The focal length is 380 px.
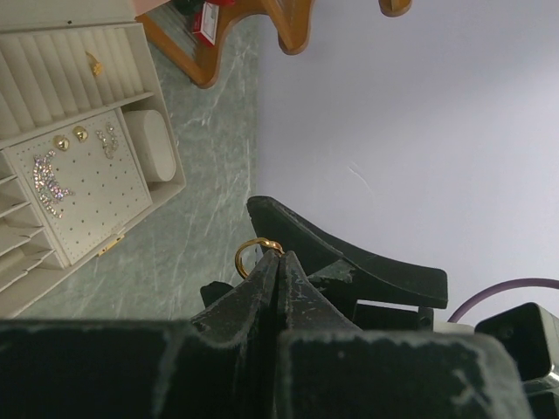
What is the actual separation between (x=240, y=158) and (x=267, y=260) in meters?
0.61

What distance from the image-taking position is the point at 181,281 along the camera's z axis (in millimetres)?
561

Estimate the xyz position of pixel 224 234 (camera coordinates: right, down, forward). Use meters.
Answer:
(-0.097, 0.044, 0.672)

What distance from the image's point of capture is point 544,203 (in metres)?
0.65

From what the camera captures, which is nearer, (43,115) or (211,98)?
(43,115)

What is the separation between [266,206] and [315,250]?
0.117 ft

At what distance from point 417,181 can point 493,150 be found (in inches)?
5.70

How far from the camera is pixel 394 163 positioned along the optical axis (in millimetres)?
736

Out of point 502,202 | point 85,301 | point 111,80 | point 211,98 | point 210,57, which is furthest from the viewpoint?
point 502,202

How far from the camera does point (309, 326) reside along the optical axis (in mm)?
76

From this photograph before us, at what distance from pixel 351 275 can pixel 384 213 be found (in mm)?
570

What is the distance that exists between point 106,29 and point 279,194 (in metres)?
0.54

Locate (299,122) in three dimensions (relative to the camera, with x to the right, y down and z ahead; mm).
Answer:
(43, -186, 807)

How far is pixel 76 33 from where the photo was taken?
0.995 ft

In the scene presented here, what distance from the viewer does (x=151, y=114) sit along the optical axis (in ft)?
1.20

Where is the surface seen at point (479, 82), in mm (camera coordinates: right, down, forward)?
(367, -232, 670)

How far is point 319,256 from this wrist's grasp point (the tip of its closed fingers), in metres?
0.06

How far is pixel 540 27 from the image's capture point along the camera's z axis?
2.062 ft

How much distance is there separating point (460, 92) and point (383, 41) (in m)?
0.18

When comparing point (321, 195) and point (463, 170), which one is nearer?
point (463, 170)

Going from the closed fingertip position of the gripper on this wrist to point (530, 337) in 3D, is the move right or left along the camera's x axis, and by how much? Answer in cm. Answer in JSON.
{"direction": "right", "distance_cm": 12.8}

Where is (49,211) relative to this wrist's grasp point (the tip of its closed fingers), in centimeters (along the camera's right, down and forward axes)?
(-16.7, -1.7, 13.0)

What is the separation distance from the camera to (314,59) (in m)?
0.79

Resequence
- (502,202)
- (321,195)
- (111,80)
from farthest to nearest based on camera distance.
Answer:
(321,195), (502,202), (111,80)

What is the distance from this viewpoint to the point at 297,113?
807 mm

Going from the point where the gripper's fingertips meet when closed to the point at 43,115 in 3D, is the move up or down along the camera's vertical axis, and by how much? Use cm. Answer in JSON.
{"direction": "up", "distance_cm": 8.7}
